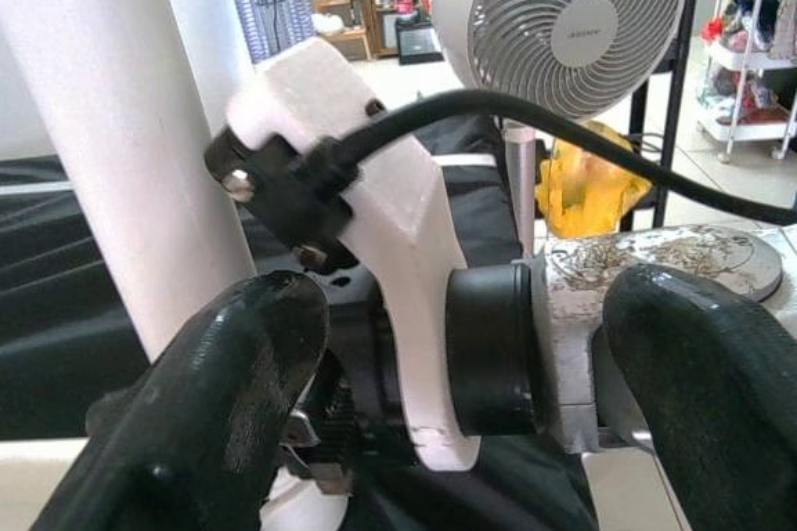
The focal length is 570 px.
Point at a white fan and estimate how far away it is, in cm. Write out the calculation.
Location: (562, 24)
Edge pixels: (437, 29), (674, 29)
Apparent size = 674 - 437 = 237 px
True size ≈ 22.9 cm
Depth = focal length * true size / apparent size = 570 * 22.9 / 237 = 55.1 cm
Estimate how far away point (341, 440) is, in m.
0.14
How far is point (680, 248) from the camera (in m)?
0.14
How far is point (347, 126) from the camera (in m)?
0.11
